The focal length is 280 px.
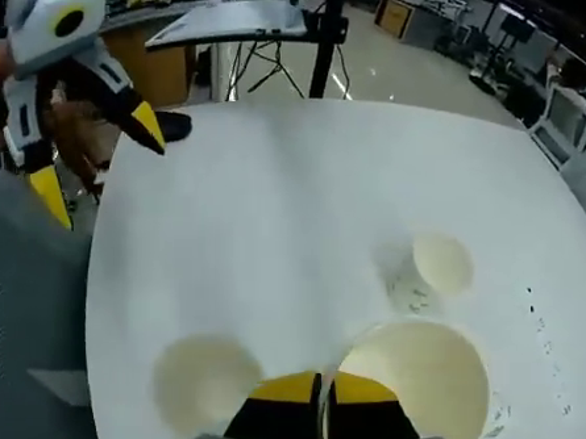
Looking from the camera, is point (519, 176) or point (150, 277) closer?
point (150, 277)

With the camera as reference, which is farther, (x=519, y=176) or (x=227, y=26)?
(x=519, y=176)

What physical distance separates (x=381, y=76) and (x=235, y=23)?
241.3 centimetres

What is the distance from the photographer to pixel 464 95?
259.4 cm

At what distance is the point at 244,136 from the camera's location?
1.404ft

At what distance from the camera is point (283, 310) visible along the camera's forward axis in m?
0.271

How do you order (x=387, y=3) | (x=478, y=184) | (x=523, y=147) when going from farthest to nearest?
(x=387, y=3), (x=523, y=147), (x=478, y=184)

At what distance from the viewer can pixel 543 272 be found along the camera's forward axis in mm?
343

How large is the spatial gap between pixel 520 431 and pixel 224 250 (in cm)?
45.9

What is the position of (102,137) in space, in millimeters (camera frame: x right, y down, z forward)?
(-1290, -564, 1471)

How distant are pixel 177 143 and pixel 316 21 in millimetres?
389

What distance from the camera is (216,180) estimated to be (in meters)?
0.364

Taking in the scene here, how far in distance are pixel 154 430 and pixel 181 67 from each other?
5.915 feet

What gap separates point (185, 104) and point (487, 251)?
6.168 ft

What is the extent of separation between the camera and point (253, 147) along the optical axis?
1.355ft

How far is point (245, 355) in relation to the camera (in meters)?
0.239

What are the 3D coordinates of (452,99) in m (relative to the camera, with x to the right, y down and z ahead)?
(1.661, -1.335, 2.401)

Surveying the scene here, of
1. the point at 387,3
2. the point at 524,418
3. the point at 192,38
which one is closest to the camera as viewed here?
the point at 524,418

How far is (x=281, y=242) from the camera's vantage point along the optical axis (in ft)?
1.047

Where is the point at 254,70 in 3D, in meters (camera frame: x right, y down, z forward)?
(-0.346, -1.257, 2.069)

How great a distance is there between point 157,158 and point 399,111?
50.3 cm

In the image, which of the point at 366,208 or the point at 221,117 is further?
the point at 221,117

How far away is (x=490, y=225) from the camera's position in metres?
0.387
